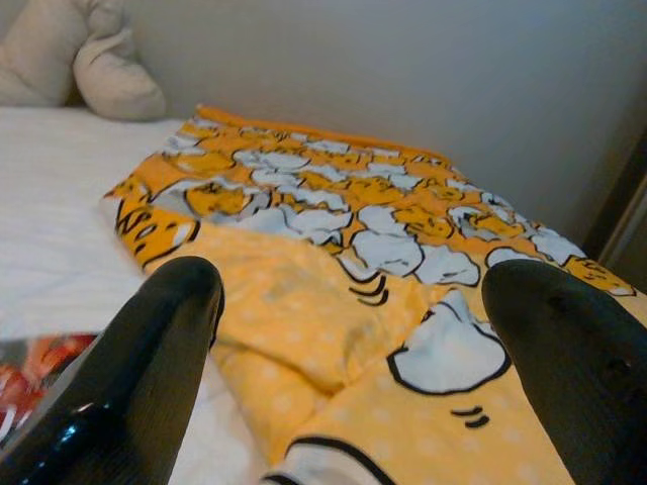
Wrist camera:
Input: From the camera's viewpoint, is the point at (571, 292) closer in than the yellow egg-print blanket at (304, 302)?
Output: Yes
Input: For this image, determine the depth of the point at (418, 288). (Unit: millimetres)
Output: Maybe 427 mm.
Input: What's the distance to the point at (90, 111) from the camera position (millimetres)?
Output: 1034 mm.
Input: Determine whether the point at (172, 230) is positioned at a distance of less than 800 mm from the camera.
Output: Yes
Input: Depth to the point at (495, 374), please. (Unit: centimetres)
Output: Roughly 29.4 cm from the viewpoint.
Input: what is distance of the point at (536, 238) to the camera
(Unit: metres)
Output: 0.712 m or so.
